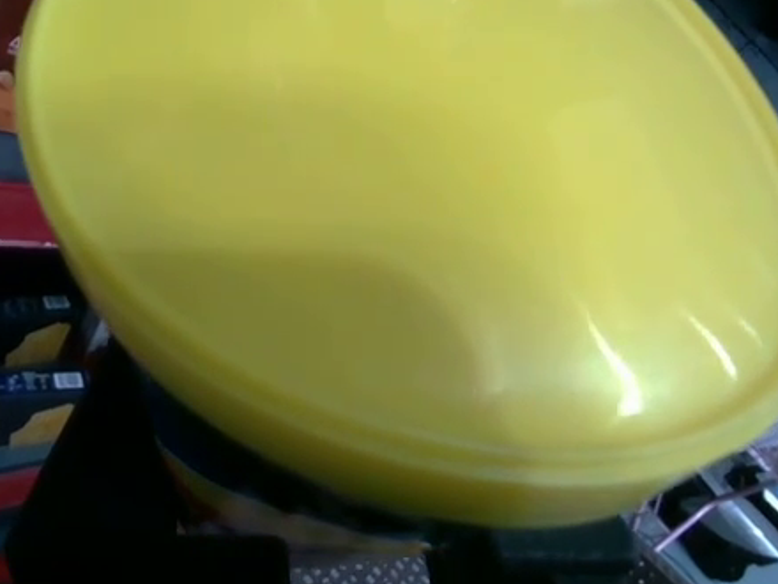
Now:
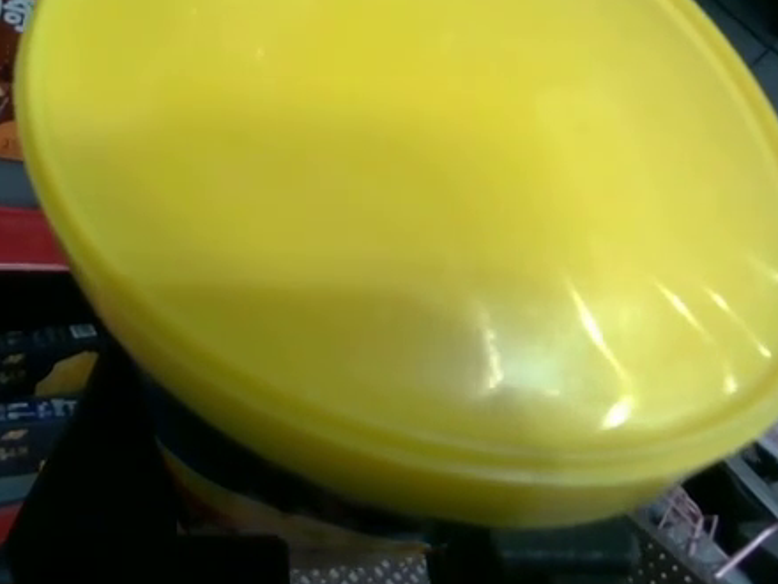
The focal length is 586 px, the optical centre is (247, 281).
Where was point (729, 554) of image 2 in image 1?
[670, 528]
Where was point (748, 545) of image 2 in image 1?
[688, 520]
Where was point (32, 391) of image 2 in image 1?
[2, 363]
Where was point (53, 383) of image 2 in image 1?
[24, 354]
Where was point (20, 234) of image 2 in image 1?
out of view
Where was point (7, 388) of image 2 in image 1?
out of view
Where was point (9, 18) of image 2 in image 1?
out of view
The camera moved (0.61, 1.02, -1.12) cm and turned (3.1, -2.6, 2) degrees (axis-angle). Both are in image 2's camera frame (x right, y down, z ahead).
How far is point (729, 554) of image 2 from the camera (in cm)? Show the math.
Same point in image 1: (670, 528)
Lens distortion: small
Corrected for the turn = (670, 528) rotated by (-3.1, 2.6, -2) degrees = (733, 559)
Parallax in y = 559 - 554 = 5 px, too small to triangulate
Depth ≈ 150.6 cm
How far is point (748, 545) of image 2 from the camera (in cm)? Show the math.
Same point in image 1: (688, 520)
Lens distortion: small
Corrected for the turn = (688, 520) rotated by (-3.1, 2.6, -2) degrees = (752, 550)
Parallax in y = 550 - 545 = 5 px, too small to triangulate
Depth ≈ 147.9 cm
